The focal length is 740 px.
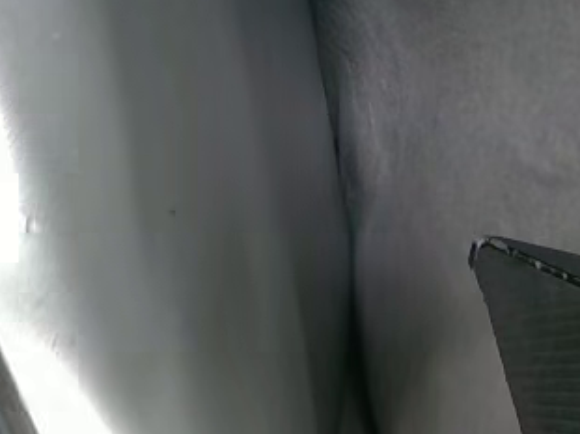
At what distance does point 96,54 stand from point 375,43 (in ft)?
0.39

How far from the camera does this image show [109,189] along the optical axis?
0.298 ft

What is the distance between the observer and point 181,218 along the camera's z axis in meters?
0.11

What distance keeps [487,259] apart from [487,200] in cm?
7.4

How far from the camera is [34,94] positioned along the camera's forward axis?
77 millimetres

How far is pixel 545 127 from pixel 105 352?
11.5 cm

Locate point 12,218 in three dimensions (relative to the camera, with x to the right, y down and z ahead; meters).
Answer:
(-0.028, 0.000, 0.072)

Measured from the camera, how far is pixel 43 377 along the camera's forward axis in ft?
0.25

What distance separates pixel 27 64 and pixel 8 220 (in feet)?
0.06

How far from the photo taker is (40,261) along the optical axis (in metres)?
0.07

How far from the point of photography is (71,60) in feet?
0.28

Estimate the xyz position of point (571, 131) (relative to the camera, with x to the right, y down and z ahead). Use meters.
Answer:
(0.058, -0.018, 0.160)

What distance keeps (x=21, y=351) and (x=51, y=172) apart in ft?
0.06

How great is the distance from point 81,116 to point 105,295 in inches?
0.85

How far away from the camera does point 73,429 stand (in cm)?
7.9

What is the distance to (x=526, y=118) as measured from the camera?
165mm

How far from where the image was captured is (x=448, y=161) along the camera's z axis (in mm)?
189

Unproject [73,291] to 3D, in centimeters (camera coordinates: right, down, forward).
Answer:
(-2.4, 0.8, 8.1)
